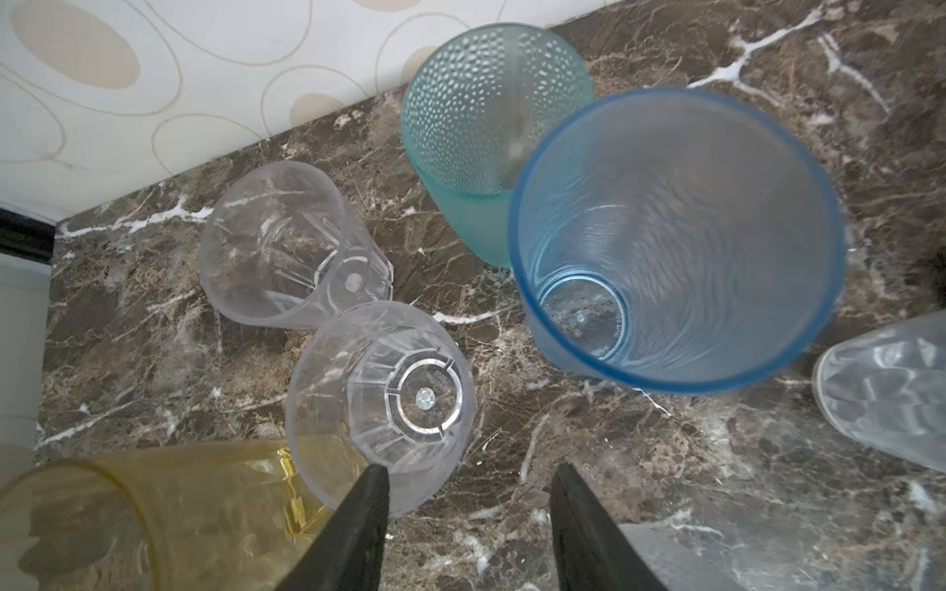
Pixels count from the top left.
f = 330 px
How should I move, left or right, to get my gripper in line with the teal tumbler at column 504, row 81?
Right.
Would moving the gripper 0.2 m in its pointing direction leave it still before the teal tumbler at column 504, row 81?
No.
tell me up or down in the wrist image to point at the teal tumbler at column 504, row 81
Up.
